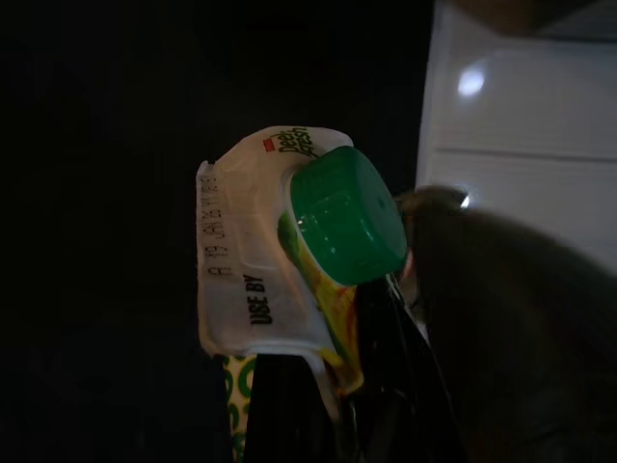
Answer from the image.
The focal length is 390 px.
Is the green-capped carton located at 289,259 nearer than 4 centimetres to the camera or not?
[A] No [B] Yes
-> A
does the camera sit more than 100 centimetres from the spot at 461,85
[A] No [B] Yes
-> A
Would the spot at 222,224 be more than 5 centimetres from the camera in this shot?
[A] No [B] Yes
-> B
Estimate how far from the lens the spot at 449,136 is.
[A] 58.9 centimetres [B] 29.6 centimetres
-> A
